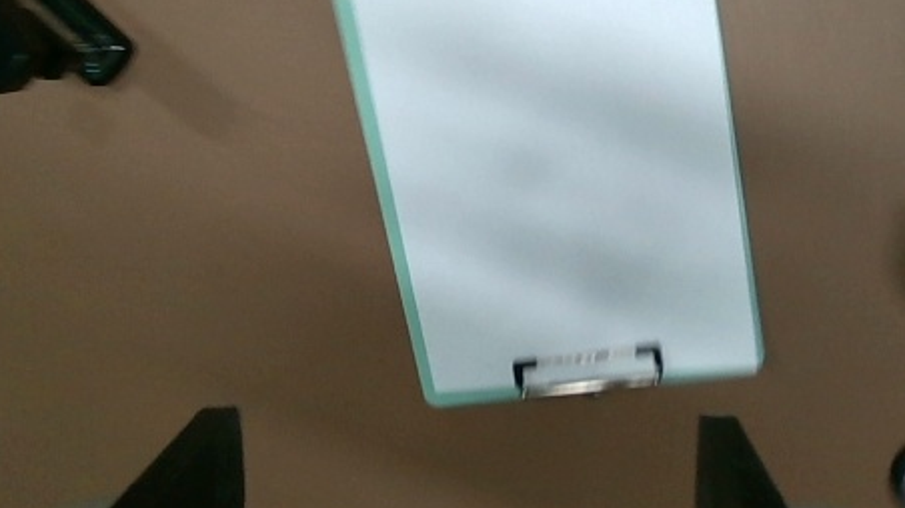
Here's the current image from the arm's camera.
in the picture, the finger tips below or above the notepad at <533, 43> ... below
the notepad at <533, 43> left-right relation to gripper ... right
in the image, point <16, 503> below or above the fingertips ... below
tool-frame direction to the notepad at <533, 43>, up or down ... up
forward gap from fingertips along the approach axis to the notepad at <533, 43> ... 0.308 meters
